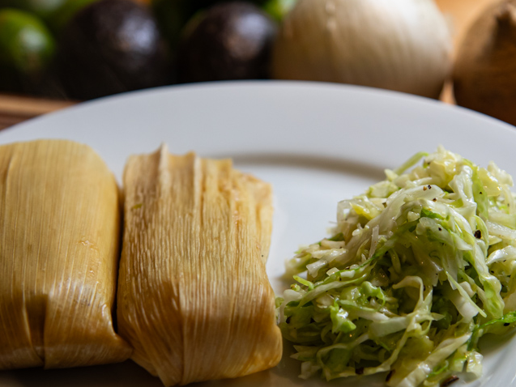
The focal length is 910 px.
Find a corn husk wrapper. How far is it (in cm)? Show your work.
Pixel: (197, 269)
Opposite edges: (181, 155), (210, 379)
Span in the image = sqrt((210 - 181)^2 + (379 - 155)^2) = 226 px
Real span: about 9.5 cm
Depth = focal length * real span / span in the image = 910 * 9.5 / 226 = 38.3 cm
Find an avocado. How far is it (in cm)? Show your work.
Pixel: (111, 50)
Opposite edges: (57, 65), (160, 36)
Span in the image = sqrt((160 - 57)^2 + (65 - 36)^2) = 107 px
Real span: about 6.6 cm
Depth = focal length * real span / span in the image = 910 * 6.6 / 107 = 56.1 cm
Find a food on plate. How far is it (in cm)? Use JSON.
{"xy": [420, 279], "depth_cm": 37.8}
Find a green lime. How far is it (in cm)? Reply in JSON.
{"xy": [10, 51], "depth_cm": 57.4}
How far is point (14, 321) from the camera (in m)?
0.369
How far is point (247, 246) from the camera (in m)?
0.398
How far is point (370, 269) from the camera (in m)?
0.387
